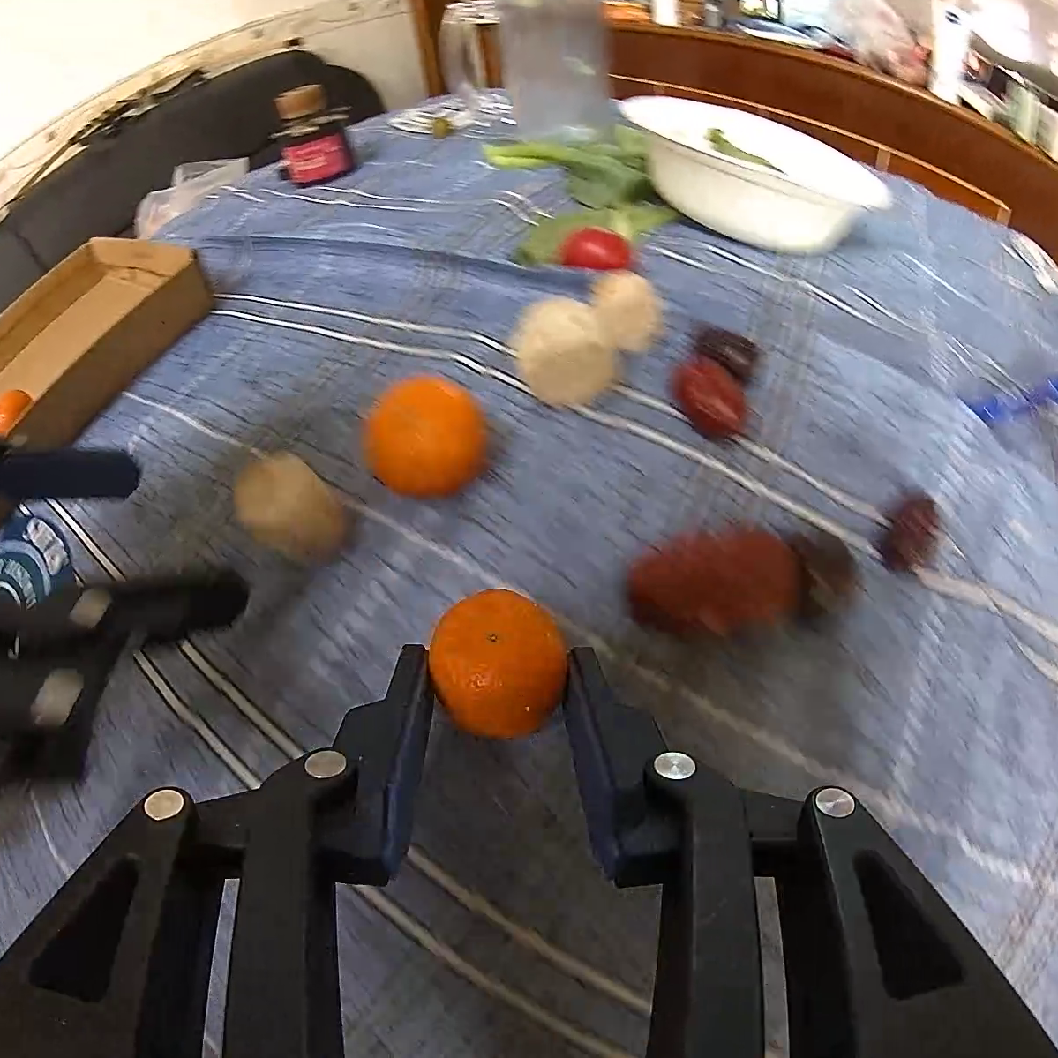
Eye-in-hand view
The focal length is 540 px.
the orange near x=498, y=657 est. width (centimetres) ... 3
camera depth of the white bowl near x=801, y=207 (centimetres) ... 19
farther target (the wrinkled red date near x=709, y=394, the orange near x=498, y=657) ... wrinkled red date
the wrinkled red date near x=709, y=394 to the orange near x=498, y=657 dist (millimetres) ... 110
